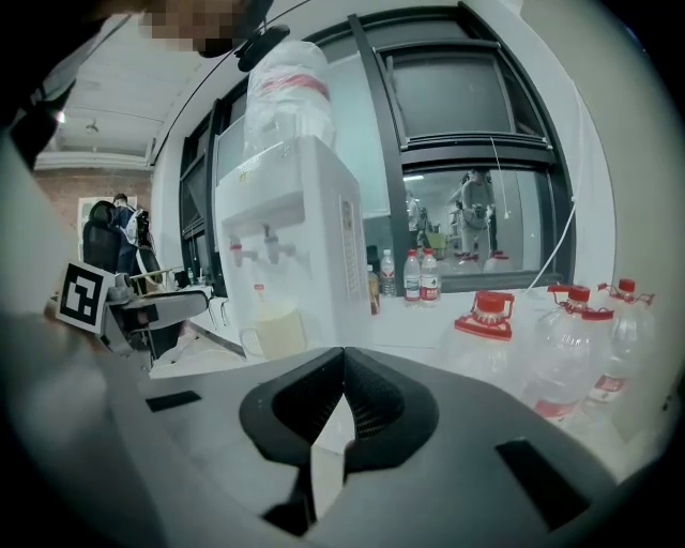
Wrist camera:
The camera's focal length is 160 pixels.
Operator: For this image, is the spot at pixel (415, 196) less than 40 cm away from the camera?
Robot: No.
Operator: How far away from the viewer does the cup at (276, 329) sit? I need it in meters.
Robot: 0.252 m.
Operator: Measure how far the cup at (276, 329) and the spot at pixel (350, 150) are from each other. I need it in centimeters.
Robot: 93.3 cm.
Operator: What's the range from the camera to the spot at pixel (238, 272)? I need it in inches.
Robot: 13.7 in.
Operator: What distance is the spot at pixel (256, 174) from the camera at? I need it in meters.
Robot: 0.256 m.
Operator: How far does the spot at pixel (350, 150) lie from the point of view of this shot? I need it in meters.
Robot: 0.777 m.
